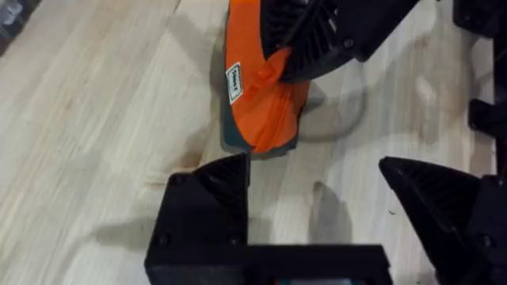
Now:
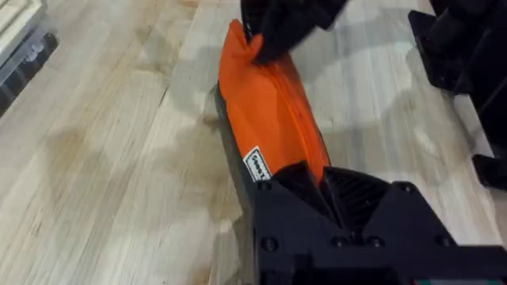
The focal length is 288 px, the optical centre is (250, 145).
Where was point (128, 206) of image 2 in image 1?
[140, 97]
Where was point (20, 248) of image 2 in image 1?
[55, 116]
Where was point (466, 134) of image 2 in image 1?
[472, 79]
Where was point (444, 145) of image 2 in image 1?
[445, 86]
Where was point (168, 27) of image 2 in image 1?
out of view
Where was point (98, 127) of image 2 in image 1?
[118, 27]
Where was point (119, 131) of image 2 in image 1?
[136, 32]
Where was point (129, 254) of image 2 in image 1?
[138, 134]
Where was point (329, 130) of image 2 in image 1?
hidden
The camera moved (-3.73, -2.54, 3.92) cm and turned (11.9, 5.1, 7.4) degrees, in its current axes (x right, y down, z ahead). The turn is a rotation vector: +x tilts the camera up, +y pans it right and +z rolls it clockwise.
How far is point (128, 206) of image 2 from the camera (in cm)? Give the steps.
Same point in image 1: (140, 97)
Lens distortion: small
Corrected for the turn = (140, 97) rotated by (-11.9, -5.1, -7.4) degrees = (109, 173)
Shift in y = 173 - 206 = -33 px
Pixels from centre = 173 - 145 = 28 px
Depth = (focal length * move down - pixels from centre * move ahead) / shift = (288 * (-2.54) - 28 * 3.92) / (-33) = (-731.52 - 109.76) / (-33) = -841.28 / (-33) = 25.5 cm
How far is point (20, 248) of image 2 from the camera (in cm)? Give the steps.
Same point in image 1: (55, 116)
Lens distortion: small
Corrected for the turn = (55, 116) rotated by (-11.9, -5.1, -7.4) degrees = (15, 205)
Shift in y = 205 - 248 = -43 px
Pixels from centre = 205 - 145 = 60 px
Depth = (focal length * move down - pixels from centre * move ahead) / shift = (288 * (-2.54) - 60 * 3.92) / (-43) = (-731.52 - 235.2) / (-43) = -966.72 / (-43) = 22.5 cm
